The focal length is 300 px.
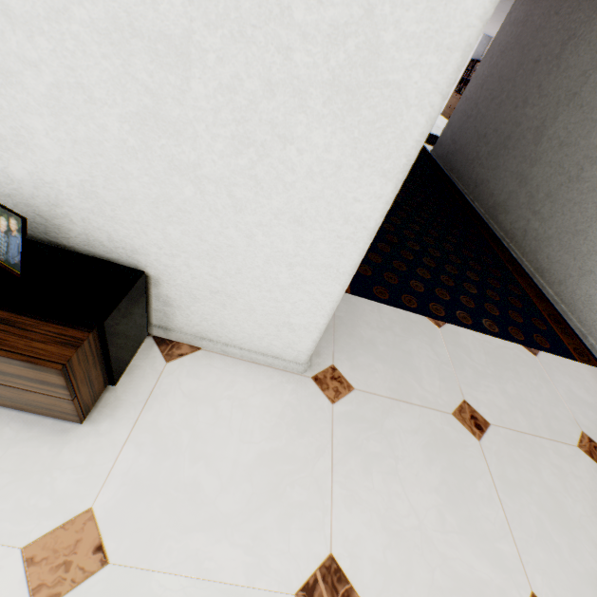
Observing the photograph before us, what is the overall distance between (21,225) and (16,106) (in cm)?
32

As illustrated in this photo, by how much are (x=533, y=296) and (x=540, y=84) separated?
9.68 ft

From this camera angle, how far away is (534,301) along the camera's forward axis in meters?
2.75

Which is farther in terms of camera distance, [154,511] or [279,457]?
[279,457]

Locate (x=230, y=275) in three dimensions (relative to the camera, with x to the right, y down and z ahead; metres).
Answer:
(-0.25, -0.08, 1.12)

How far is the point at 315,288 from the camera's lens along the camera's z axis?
1.12 m

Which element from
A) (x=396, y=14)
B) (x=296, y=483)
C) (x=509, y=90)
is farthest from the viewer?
(x=509, y=90)

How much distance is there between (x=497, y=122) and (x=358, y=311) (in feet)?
14.6

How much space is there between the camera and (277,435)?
1.21 meters

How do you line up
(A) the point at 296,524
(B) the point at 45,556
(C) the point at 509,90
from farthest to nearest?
1. (C) the point at 509,90
2. (A) the point at 296,524
3. (B) the point at 45,556

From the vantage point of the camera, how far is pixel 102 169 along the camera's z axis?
35.7 inches

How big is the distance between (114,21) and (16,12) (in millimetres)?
227

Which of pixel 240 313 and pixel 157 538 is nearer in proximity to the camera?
pixel 157 538

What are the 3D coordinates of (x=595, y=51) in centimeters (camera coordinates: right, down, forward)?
(307, -255, 314)

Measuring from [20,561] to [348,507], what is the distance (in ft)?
3.13

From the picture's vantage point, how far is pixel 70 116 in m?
0.82

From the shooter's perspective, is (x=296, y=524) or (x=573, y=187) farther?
(x=573, y=187)

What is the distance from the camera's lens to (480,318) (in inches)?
89.4

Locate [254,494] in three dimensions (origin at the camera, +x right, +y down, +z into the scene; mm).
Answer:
(-150, 669, 1040)

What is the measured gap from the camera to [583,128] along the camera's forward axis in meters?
3.03

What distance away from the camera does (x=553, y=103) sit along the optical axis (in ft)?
11.5

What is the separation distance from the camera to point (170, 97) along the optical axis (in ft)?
2.52

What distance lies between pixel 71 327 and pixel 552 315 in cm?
338
